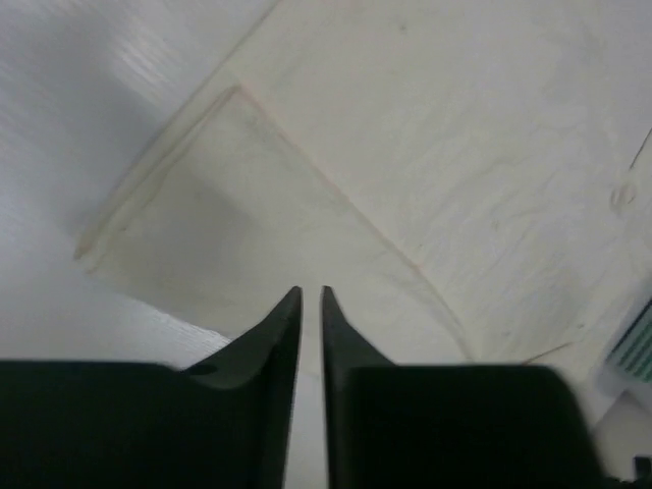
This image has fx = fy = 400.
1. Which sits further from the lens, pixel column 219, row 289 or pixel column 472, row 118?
pixel column 472, row 118
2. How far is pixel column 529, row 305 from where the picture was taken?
44.2 centimetres
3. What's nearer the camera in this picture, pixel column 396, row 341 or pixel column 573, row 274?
pixel column 396, row 341
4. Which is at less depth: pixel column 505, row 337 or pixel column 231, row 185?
pixel column 231, row 185
